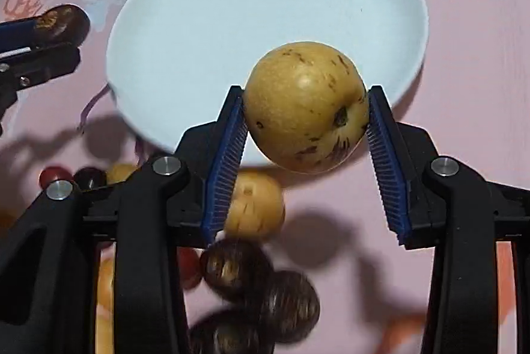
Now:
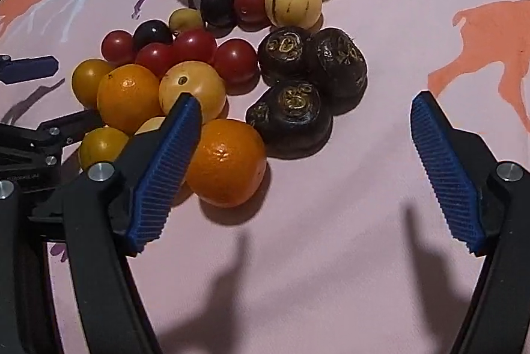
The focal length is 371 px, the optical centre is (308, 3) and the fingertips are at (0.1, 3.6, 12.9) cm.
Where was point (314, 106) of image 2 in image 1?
[252, 352]
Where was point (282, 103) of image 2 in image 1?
[218, 341]
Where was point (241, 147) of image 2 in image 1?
out of view
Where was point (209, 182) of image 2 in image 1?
out of view
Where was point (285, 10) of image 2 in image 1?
[234, 226]
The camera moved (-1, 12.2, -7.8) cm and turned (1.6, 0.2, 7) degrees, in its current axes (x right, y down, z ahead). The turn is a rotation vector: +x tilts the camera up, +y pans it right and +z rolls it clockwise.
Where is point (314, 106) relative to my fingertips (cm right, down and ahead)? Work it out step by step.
In image 1: (252, 352)
Lens distortion: too large to triangulate
Estimated depth ≈ 19.2 cm
Right of the camera ≈ 0.3 cm
Down from the camera ≈ 5.5 cm
From the fingertips = (right, down, depth) - fingertips = (0.3, 5.5, 19.2) - (0.1, 3.6, 12.9) = (0.2, 1.9, 6.3) cm
Between the fingers? no
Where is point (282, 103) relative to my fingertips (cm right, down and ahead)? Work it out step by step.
In image 1: (218, 341)
Lens distortion: too large to triangulate
Estimated depth ≈ 19.5 cm
Right of the camera = (x - centre x) * depth / focal length = (282 - 308) * 19.5 / 371 = -1.4 cm
Down from the camera = (y - centre y) * depth / focal length = (103 - 3) * 19.5 / 371 = 5.3 cm
From the fingertips = (right, down, depth) - fingertips = (-1.4, 5.3, 19.5) - (0.1, 3.6, 12.9) = (-1.5, 1.7, 6.6) cm
Between the fingers? no
